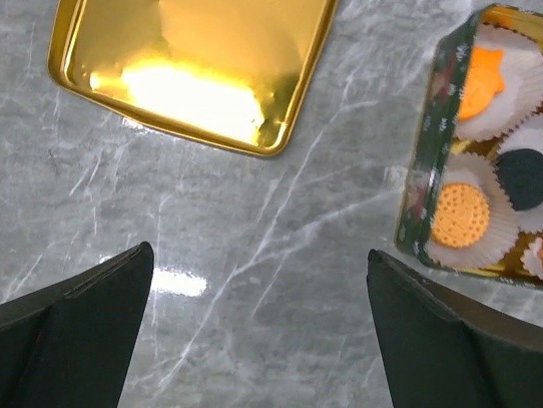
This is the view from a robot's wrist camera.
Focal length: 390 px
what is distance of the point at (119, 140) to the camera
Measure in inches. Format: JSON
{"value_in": 11.3}
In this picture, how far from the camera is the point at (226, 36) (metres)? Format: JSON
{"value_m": 0.284}
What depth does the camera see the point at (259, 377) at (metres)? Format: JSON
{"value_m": 0.301}
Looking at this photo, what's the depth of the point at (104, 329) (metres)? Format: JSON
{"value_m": 0.109}
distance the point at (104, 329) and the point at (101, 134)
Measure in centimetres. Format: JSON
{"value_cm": 21.0}
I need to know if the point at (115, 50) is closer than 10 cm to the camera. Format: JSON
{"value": false}
